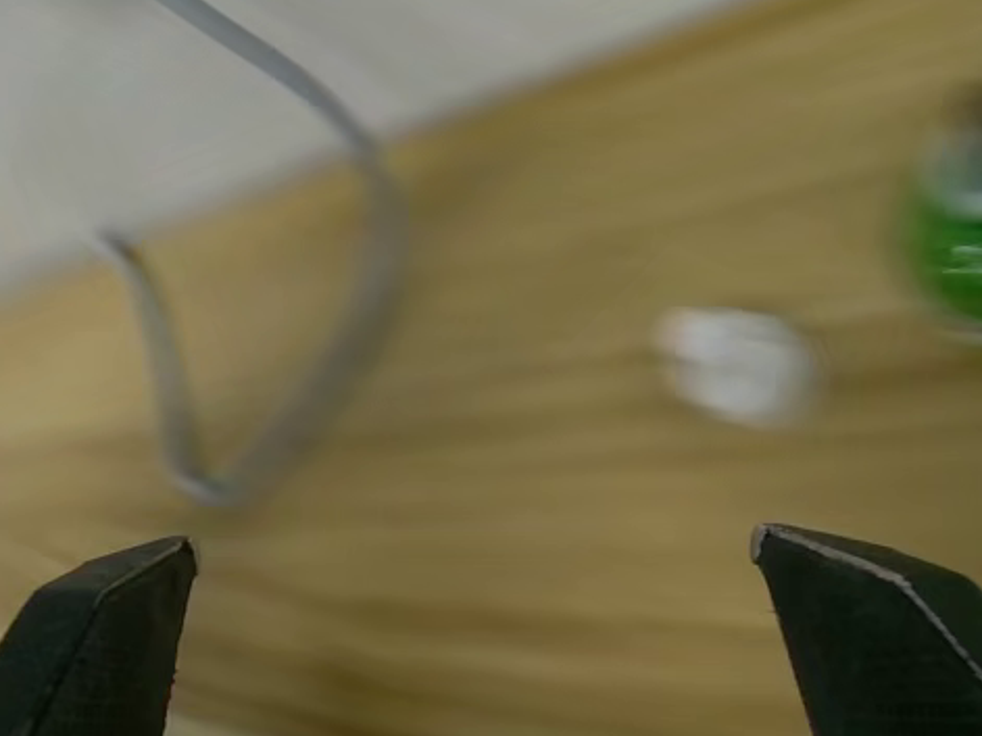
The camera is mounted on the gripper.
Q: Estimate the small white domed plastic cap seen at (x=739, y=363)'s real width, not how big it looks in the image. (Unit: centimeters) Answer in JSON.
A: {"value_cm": 3}
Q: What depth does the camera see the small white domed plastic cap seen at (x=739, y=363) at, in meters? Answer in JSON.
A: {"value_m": 0.21}
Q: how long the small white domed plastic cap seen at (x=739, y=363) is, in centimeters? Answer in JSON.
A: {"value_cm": 4}
